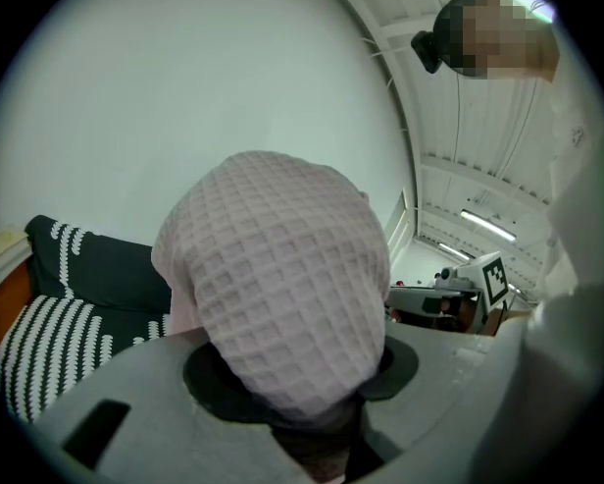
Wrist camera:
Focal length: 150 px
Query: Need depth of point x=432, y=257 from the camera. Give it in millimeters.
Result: ~4907 mm.
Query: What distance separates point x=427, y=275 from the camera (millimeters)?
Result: ~4704 mm.
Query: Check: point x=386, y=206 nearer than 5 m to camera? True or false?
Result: True.
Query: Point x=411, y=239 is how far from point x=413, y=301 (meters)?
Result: ~6.878 m.
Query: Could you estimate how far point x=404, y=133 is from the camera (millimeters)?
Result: ~1611 mm.
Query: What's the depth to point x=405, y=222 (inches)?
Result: ~157.7 in.
